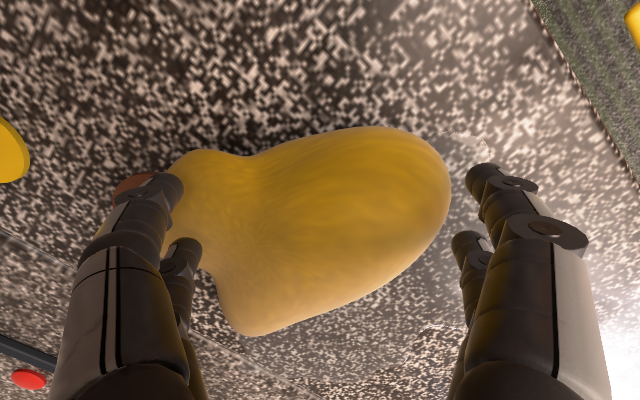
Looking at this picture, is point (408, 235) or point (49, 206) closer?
point (408, 235)

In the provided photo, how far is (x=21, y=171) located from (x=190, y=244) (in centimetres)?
13.6

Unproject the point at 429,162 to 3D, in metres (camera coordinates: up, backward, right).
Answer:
(0.018, -0.126, 0.051)

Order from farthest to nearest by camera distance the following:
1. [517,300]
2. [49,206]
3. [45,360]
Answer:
1. [45,360]
2. [49,206]
3. [517,300]

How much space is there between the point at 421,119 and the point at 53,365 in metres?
0.396

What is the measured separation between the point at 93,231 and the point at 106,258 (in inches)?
6.94

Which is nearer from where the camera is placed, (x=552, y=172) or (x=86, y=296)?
(x=86, y=296)

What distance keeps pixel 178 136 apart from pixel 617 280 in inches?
13.59

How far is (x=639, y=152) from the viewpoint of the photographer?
3.582 feet

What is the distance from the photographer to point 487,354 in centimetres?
4.5

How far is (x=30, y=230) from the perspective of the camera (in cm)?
19.9

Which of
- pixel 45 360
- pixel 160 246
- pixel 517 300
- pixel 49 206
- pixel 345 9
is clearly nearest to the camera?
pixel 517 300

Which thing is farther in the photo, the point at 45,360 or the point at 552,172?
the point at 45,360

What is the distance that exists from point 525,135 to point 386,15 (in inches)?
4.31

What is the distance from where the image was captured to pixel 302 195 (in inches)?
5.26

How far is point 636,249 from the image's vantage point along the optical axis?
0.661ft

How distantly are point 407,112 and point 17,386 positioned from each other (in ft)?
1.563

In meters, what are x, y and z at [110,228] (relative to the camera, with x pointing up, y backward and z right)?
(-0.009, -0.081, -0.063)

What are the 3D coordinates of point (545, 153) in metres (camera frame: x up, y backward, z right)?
(0.029, -0.169, 0.141)

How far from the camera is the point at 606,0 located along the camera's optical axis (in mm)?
865

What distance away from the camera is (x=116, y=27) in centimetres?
14.0

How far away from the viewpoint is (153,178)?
11.9cm

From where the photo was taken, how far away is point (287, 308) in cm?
18.2
